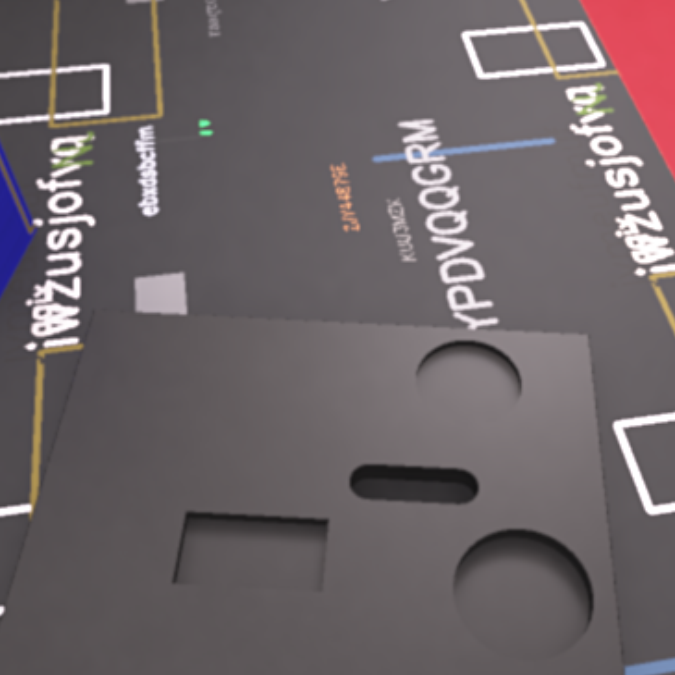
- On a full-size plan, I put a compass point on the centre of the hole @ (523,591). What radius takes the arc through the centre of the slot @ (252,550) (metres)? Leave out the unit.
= 0.075
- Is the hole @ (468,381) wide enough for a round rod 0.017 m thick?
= Yes
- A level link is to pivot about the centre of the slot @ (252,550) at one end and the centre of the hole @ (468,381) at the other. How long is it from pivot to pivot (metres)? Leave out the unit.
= 0.087
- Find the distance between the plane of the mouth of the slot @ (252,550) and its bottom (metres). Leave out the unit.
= 0.004
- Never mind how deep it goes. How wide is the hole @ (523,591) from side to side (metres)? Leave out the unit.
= 0.038
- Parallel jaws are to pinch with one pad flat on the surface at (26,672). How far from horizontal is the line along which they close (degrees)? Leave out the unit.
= 90
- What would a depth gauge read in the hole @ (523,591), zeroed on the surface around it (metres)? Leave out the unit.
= 0.006
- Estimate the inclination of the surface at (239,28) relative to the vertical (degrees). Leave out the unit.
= 90
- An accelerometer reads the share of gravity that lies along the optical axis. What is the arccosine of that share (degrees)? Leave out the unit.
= 39
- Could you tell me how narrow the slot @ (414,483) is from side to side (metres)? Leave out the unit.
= 0.012
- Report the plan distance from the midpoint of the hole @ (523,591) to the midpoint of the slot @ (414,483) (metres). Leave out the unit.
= 0.044
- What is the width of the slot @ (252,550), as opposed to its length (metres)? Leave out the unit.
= 0.022
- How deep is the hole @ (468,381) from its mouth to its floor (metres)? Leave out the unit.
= 0.003
